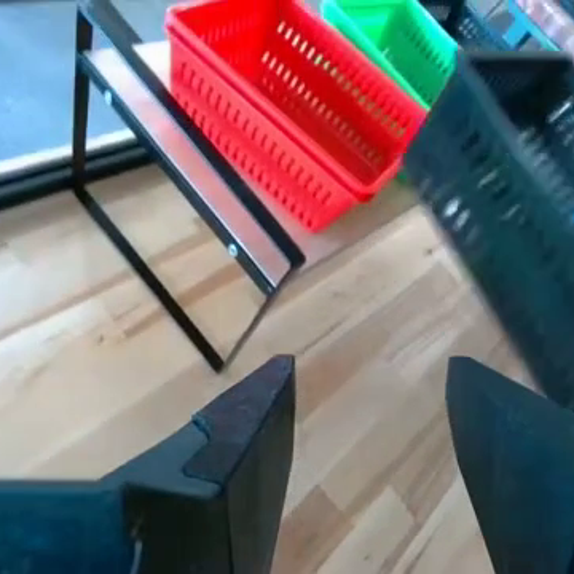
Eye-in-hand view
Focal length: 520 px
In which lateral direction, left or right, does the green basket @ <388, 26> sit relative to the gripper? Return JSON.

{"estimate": "right"}

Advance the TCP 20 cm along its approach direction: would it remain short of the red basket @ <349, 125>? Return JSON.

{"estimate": true}

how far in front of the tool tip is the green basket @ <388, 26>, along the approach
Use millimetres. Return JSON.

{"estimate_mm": 415}

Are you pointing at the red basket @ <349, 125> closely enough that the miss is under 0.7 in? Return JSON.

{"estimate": false}

